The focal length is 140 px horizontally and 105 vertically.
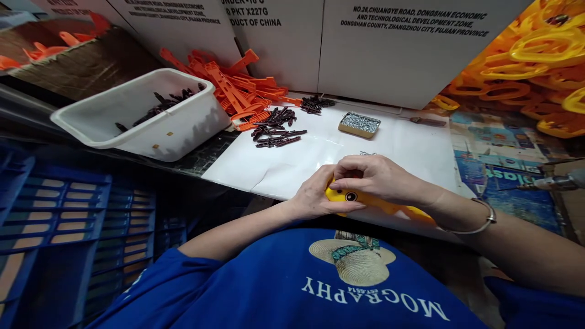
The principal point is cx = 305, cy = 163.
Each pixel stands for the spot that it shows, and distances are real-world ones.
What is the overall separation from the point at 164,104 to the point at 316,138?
0.375 meters

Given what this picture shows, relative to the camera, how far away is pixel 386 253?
0.206 meters

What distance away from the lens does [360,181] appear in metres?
0.189

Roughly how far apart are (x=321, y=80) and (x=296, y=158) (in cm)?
31.2

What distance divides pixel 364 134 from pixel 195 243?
0.444 metres

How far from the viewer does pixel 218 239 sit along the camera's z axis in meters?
0.236

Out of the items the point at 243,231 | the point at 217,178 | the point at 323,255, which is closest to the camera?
the point at 323,255

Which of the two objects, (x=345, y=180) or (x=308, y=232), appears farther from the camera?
(x=308, y=232)

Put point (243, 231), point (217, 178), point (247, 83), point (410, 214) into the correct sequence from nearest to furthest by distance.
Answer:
point (243, 231)
point (410, 214)
point (217, 178)
point (247, 83)

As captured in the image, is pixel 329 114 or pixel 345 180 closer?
pixel 345 180

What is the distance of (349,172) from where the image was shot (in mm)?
217

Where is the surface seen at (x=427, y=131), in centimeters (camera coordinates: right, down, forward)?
(31.5, -11.1, 37.3)

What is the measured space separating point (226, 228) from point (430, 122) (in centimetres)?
56.4

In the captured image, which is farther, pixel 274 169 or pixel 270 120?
pixel 270 120

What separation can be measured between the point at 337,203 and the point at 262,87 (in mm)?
431

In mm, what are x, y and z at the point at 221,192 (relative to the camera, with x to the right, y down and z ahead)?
(-371, 167, 635)

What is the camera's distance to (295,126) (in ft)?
1.249

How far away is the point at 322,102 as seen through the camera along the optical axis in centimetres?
41.4

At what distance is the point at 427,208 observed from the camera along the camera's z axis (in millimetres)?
160

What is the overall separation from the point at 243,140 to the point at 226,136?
0.171 feet

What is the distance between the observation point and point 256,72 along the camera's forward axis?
1.359ft

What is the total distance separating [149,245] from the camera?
0.419 metres

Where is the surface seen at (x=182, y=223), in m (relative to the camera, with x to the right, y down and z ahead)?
(-0.470, 0.298, 0.548)
